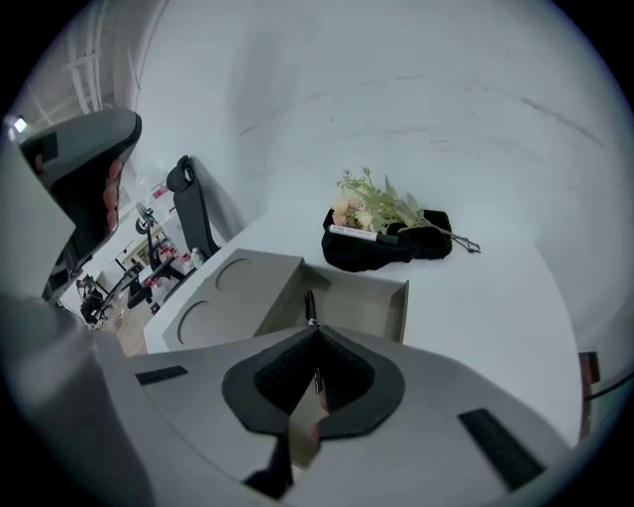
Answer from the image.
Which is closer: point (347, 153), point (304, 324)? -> point (304, 324)
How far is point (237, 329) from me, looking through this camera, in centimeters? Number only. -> 17.0
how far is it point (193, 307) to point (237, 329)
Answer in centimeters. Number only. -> 12.3
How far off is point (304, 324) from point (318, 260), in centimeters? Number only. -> 14.2
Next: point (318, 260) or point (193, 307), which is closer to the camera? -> point (193, 307)
